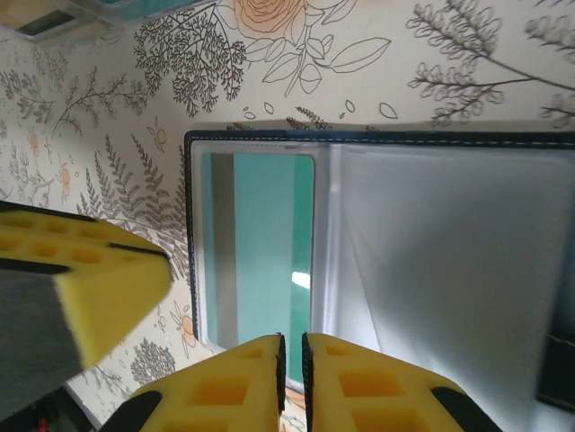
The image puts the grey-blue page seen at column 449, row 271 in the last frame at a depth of 9.6 cm.
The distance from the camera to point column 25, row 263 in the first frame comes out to 10.1 cm.
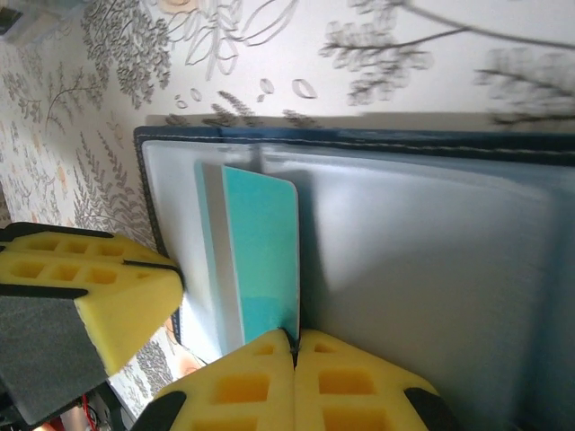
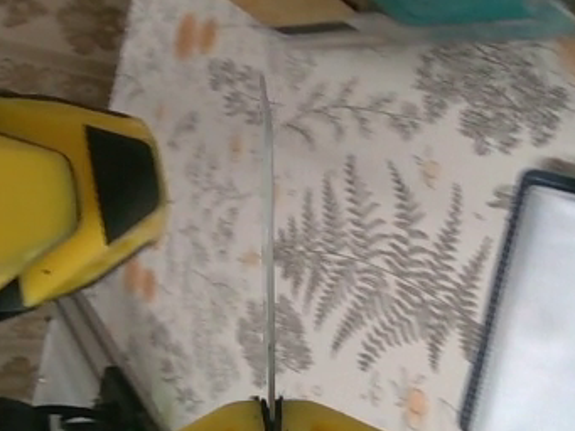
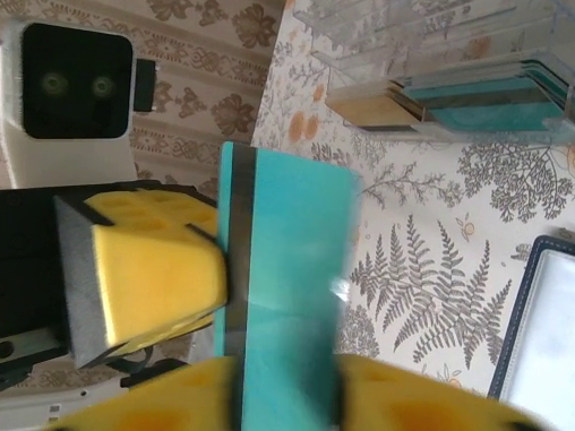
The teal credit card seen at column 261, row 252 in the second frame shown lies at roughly 9.5 cm from the camera.
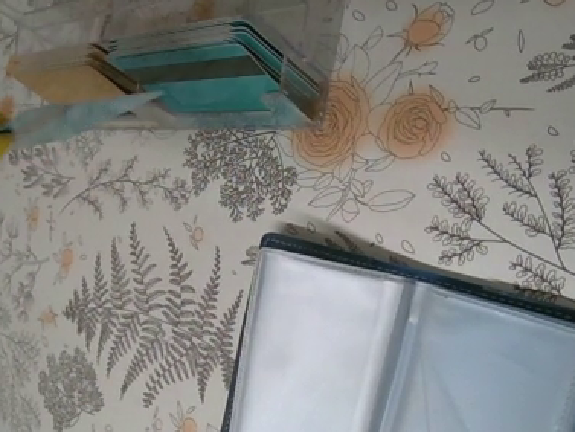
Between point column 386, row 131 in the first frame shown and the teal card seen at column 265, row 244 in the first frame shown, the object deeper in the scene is the teal card seen at column 265, row 244 in the first frame shown.
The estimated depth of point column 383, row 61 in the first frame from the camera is 10.6 cm.
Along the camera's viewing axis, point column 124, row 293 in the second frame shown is 12.3 cm out.
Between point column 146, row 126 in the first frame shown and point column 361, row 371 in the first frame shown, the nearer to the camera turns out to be point column 361, row 371 in the first frame shown.
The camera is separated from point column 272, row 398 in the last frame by 25.2 cm.
